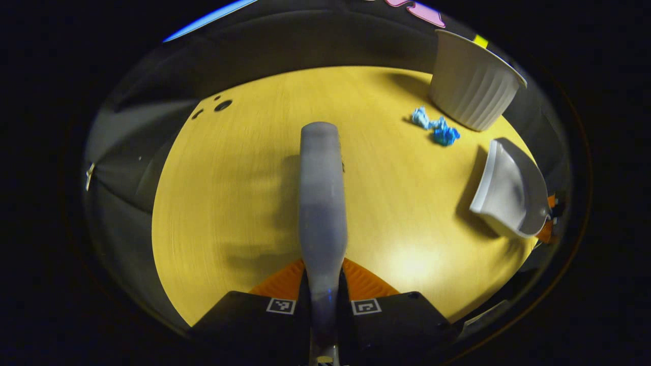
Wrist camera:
Quick one: the spot at 369,216 or the spot at 385,303, which is farther out from the camera?
A. the spot at 369,216 B. the spot at 385,303
A
Roughly how far is the spot at 371,131 from the spot at 383,118 in the actual scene?
A. 1.9 cm B. 5.0 cm C. 1.1 cm D. 3.1 cm
B
What depth would a depth sensor at the camera report for the spot at 242,173?
A. 20.7 cm B. 14.4 cm
A
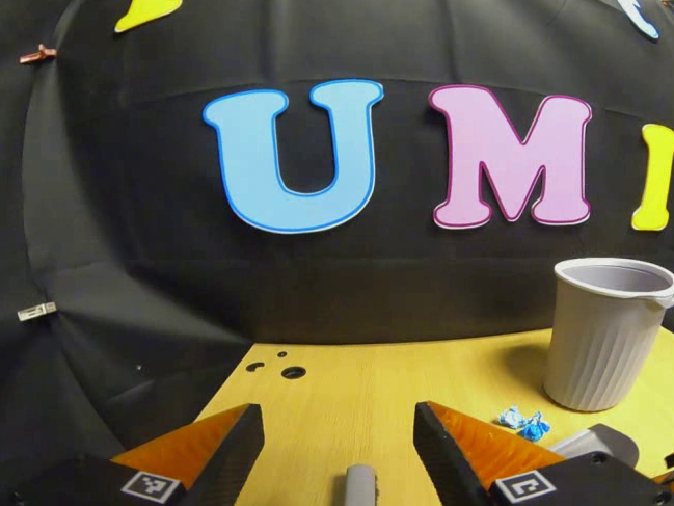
Quick one: the spot at 203,391 or the spot at 479,88, which is farther out from the camera?
A. the spot at 203,391 B. the spot at 479,88
A
Roughly how far is the spot at 166,389 from the spot at 203,391 in the actual scene?
A. 104.4 cm B. 22.2 cm C. 10.2 cm D. 48.1 cm
C
What depth would a depth sensor at the camera report for the spot at 474,91?
A. 44.8 cm B. 20.8 cm C. 96.6 cm D. 9.7 cm
A
